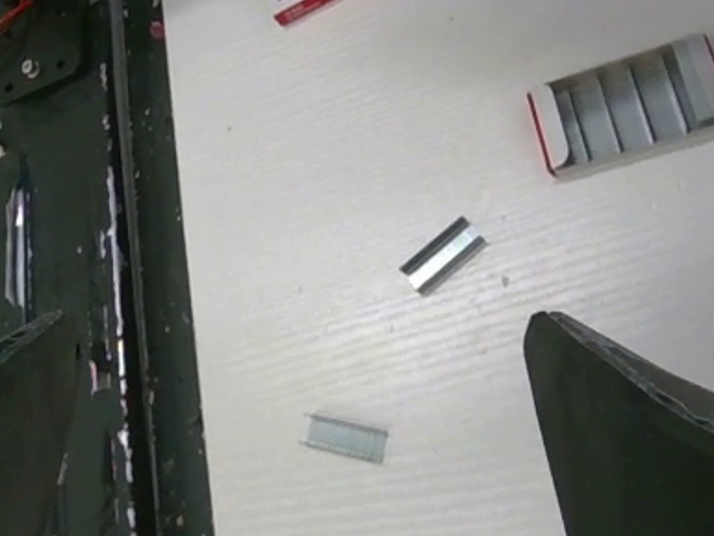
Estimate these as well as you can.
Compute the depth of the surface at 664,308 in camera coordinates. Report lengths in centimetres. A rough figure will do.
31
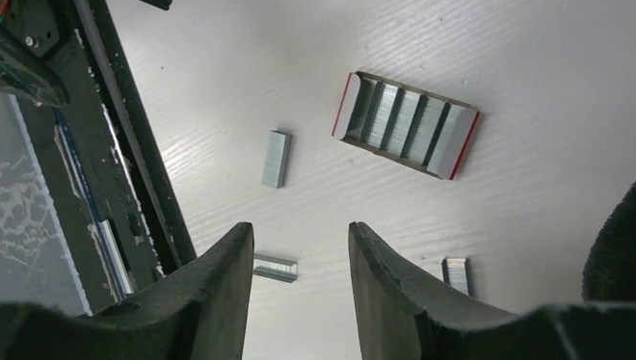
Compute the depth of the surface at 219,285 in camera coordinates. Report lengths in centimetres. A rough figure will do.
9
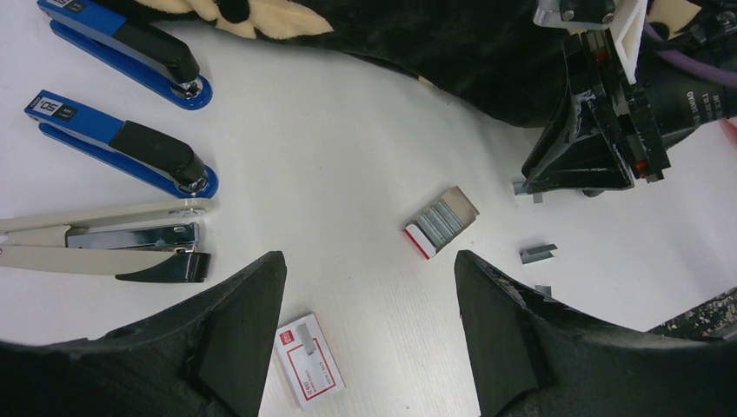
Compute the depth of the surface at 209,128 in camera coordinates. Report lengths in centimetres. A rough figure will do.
35
